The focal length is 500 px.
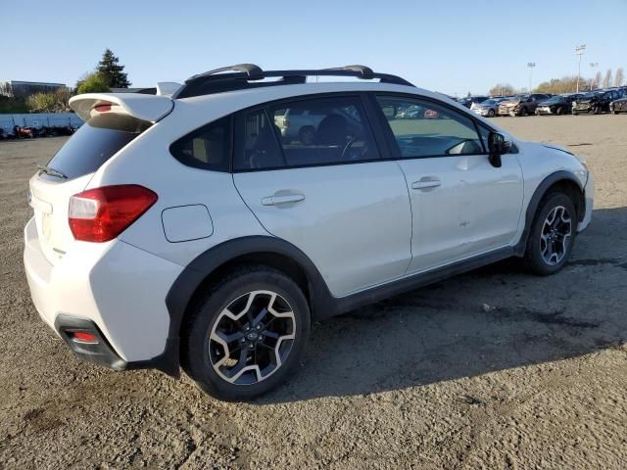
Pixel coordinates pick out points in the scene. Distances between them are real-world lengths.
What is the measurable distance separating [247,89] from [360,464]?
2.18m

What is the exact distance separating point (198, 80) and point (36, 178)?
1158mm

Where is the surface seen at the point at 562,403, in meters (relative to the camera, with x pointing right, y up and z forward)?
(1.34, -0.91, 2.68)

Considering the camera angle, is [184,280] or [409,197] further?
[409,197]

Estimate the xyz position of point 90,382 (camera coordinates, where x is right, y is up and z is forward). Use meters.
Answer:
(-1.39, -0.92, 3.12)

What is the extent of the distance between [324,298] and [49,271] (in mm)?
1545

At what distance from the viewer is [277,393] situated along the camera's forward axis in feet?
9.70

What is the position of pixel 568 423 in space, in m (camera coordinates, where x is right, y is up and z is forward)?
(1.29, -0.95, 2.52)

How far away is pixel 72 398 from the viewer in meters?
2.96

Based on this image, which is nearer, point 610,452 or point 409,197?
point 610,452

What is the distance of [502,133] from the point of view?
4.09 m

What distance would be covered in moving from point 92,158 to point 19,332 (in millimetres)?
1988

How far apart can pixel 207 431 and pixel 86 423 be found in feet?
2.23

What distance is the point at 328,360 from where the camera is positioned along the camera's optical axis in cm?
327

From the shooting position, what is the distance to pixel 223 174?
2.69 metres

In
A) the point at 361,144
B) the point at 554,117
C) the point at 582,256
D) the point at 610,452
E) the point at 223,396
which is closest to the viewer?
the point at 610,452

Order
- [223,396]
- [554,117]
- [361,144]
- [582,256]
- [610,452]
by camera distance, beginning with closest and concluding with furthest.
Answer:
[610,452] < [223,396] < [361,144] < [582,256] < [554,117]

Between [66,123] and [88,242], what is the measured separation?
4811 cm

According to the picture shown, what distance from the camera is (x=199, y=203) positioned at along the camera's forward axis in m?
2.56

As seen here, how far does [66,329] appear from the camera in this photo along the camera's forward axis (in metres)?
2.53

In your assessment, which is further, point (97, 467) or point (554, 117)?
point (554, 117)

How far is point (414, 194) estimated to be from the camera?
337 centimetres

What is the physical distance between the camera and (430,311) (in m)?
3.91
